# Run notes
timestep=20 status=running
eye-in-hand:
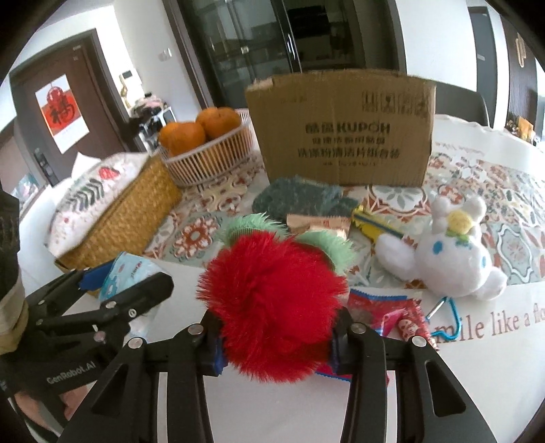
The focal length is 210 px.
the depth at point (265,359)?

6.8 cm

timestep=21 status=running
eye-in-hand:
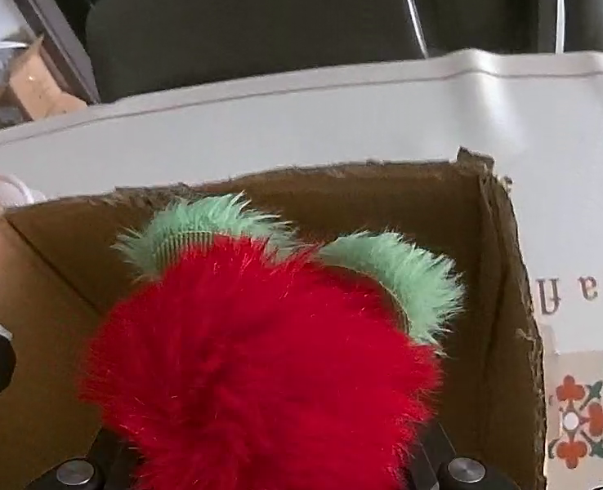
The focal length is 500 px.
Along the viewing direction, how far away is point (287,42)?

47.6 cm

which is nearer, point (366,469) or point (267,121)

point (366,469)

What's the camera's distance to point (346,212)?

19.0 cm

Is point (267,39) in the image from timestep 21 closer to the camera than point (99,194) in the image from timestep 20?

no

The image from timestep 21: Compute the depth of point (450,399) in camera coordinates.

24.6 cm

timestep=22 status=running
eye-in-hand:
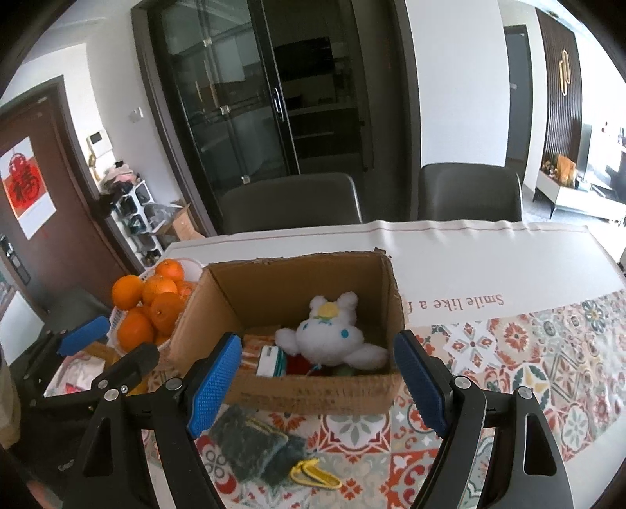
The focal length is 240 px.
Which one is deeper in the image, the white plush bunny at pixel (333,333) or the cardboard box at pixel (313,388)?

the white plush bunny

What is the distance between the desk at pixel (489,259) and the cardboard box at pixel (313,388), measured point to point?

45.5 cm

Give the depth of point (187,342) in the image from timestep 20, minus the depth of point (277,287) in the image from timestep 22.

-24.7 cm

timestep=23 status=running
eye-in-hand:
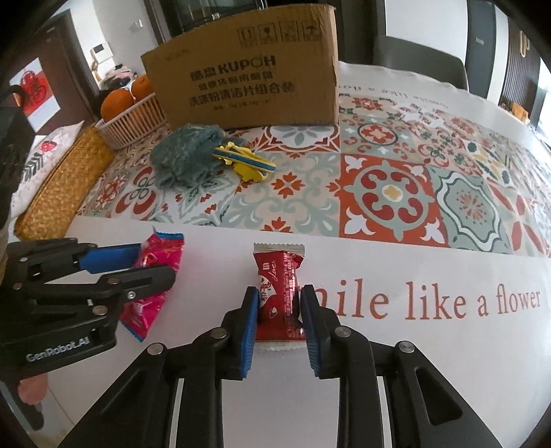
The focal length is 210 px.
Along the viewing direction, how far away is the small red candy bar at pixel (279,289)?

11.1 cm

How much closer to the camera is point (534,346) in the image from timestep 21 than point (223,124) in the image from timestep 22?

109.9 cm

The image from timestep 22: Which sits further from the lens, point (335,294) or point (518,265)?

point (518,265)

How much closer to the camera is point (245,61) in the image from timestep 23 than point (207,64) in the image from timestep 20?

103.1 cm

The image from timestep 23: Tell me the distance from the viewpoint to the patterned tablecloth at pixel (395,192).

16.0 cm

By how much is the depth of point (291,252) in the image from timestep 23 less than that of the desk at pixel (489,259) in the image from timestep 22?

29.2 cm

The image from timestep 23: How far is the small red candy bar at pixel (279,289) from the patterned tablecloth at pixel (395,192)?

13.0 cm

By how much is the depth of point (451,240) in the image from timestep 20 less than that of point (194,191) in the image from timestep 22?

138.0 cm

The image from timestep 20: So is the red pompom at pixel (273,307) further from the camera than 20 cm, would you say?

no

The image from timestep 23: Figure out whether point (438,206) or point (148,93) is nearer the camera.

point (438,206)

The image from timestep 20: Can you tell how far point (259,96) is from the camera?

20.6 cm

